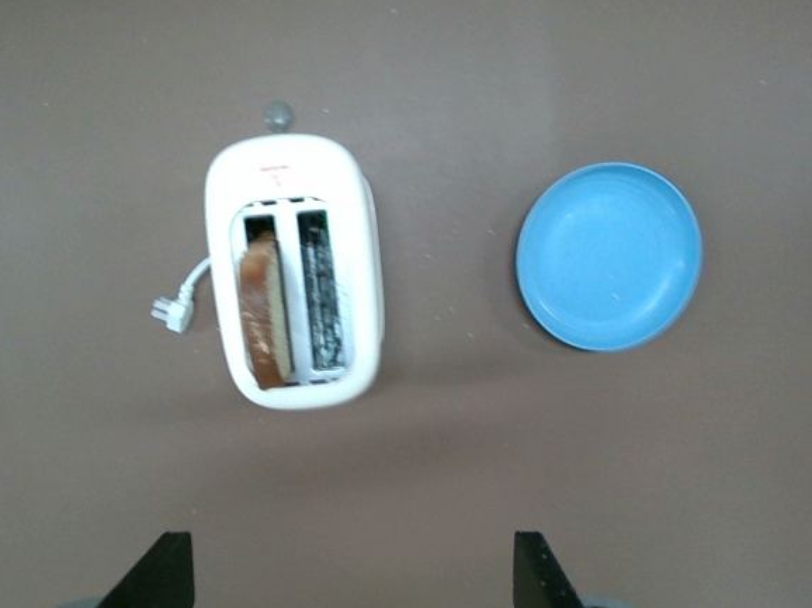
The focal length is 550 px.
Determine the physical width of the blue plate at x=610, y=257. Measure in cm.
20.1 centimeters
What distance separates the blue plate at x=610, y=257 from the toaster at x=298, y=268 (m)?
0.353 meters
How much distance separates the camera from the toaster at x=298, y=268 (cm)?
44.1 centimeters
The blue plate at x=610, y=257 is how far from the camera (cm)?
59.5 centimeters
